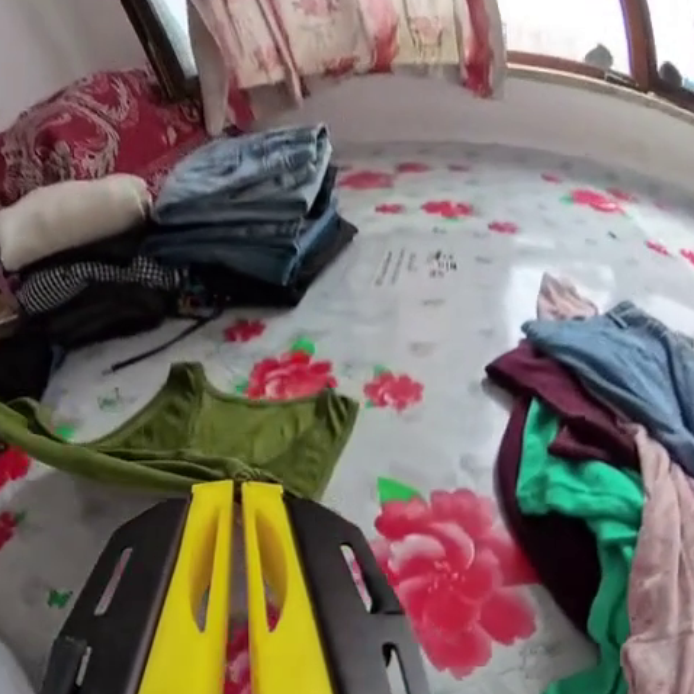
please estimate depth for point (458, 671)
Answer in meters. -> approximately 0.328 meters
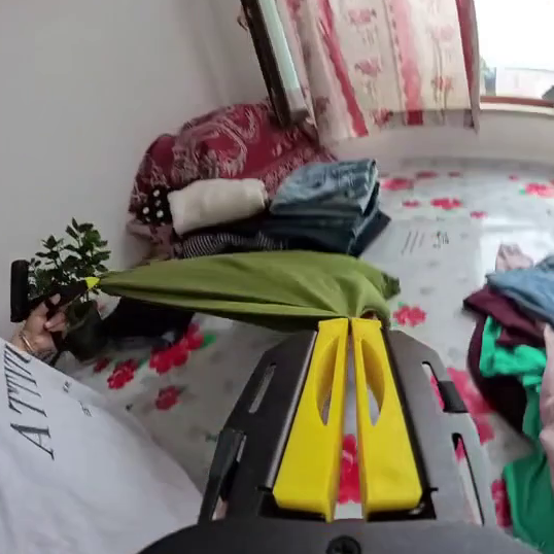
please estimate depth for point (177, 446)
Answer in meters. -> approximately 0.616 meters
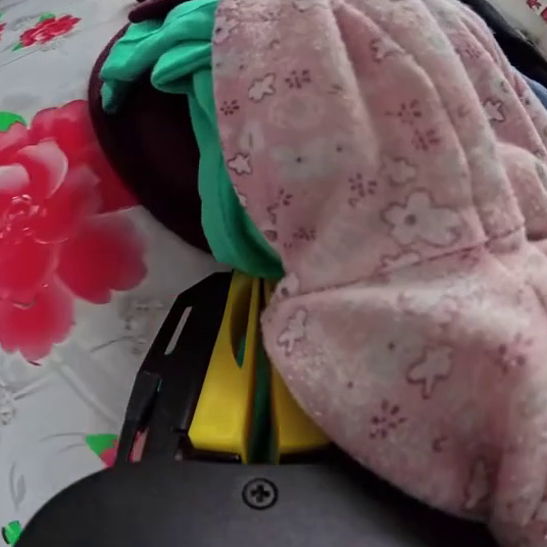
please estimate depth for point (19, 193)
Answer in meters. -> approximately 0.167 meters
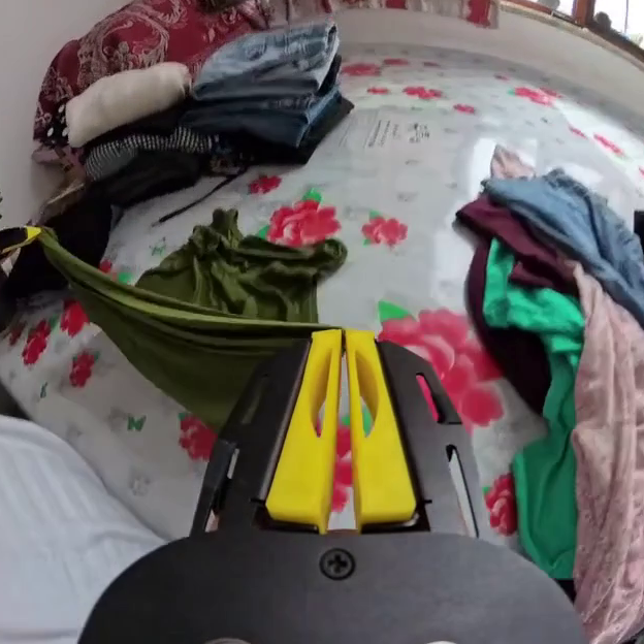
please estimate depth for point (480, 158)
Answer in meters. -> approximately 0.664 meters
